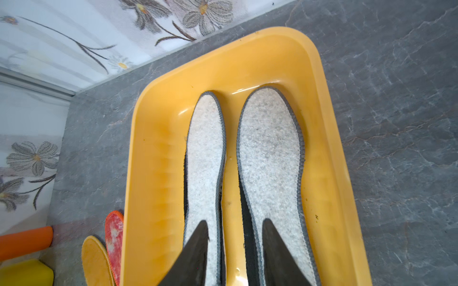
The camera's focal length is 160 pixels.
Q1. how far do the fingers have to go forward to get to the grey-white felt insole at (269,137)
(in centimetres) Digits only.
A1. 11.3

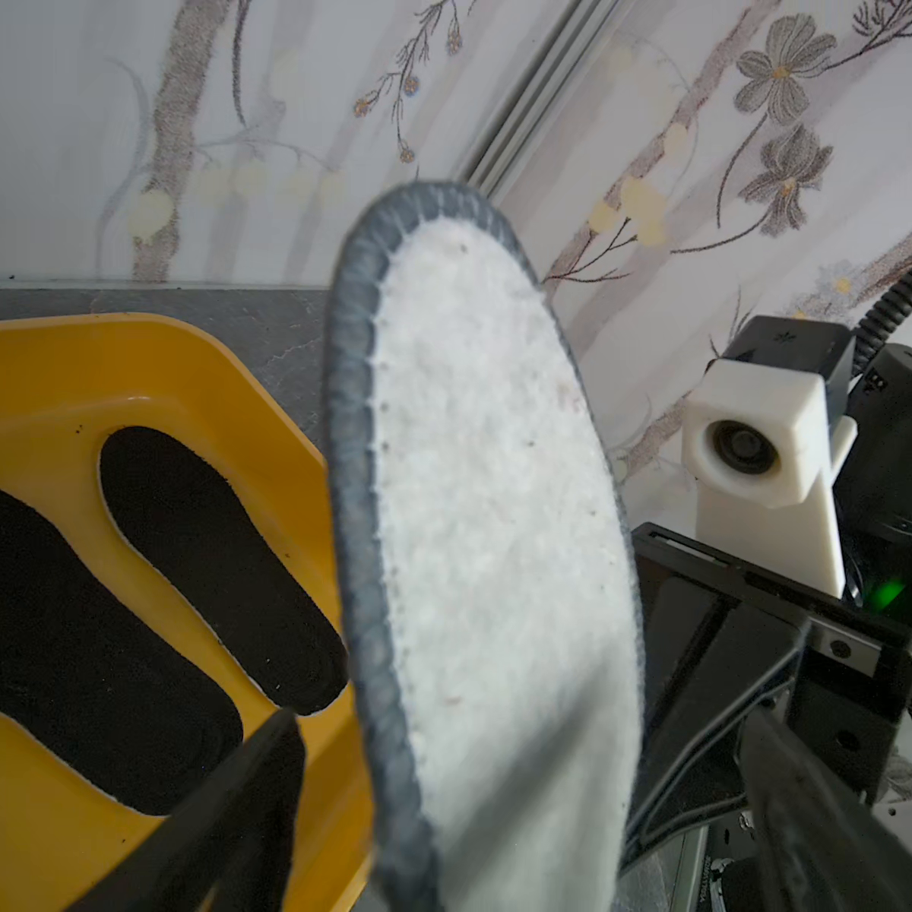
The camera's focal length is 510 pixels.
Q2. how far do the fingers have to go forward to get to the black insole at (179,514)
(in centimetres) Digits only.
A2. 23.2

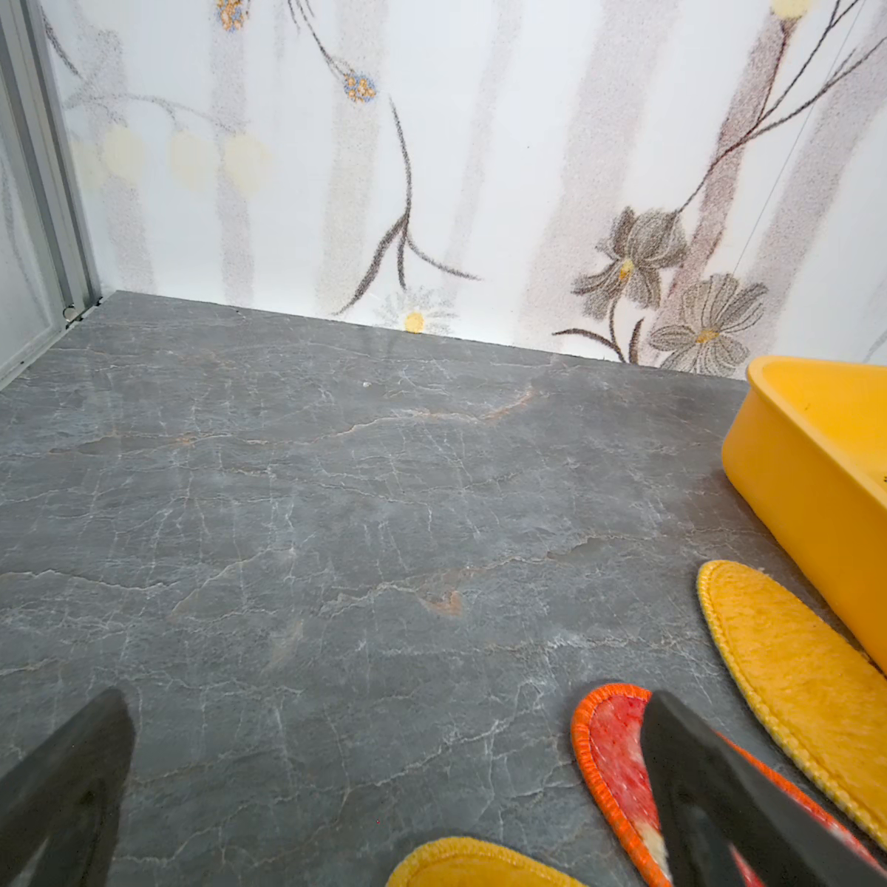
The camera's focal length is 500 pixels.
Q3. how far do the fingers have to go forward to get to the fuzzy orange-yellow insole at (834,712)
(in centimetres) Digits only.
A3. 7.4

